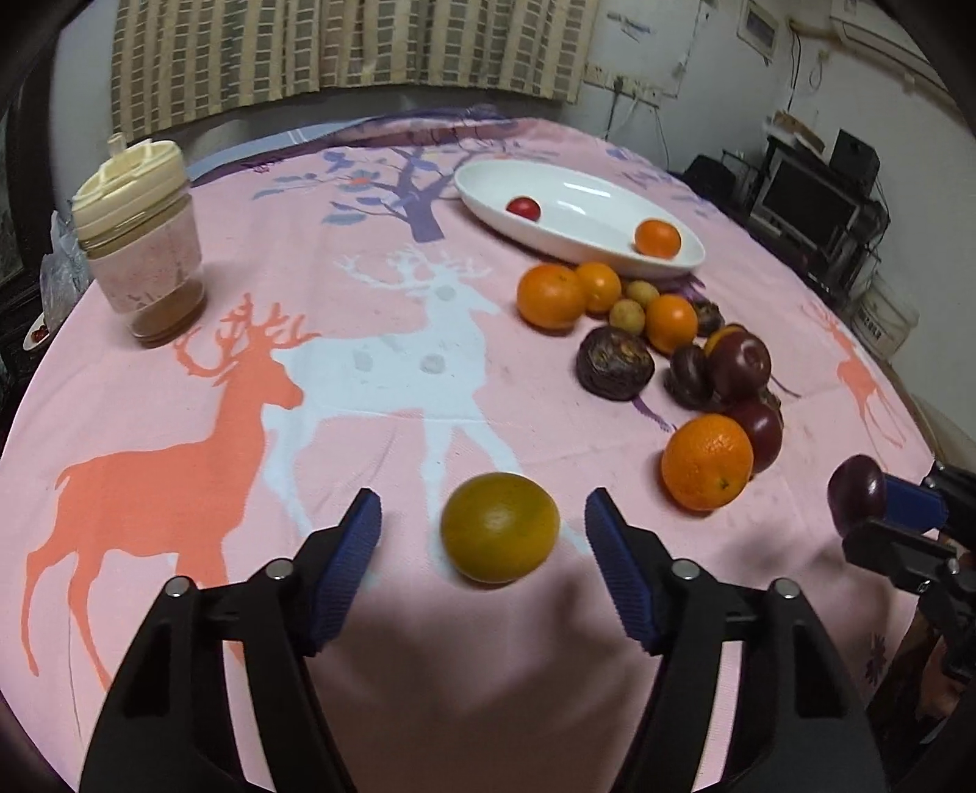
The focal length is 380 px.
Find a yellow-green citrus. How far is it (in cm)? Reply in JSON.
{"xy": [499, 528], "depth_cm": 10.8}
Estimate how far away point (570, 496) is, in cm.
15.2
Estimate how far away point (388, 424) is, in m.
0.163
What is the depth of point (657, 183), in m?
0.573
